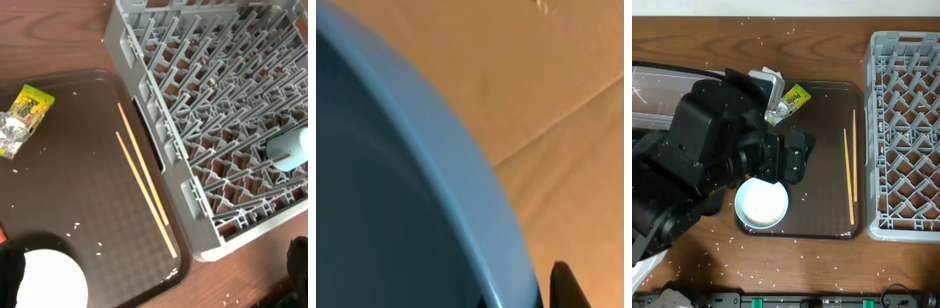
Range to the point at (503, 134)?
about 42.1 cm

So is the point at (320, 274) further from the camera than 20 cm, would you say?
no

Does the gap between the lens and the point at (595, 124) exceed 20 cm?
yes

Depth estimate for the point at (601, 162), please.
about 38.7 cm

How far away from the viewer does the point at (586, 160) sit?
about 39.3 cm

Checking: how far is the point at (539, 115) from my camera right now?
about 39.4 cm

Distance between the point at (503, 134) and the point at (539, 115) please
about 5.1 cm

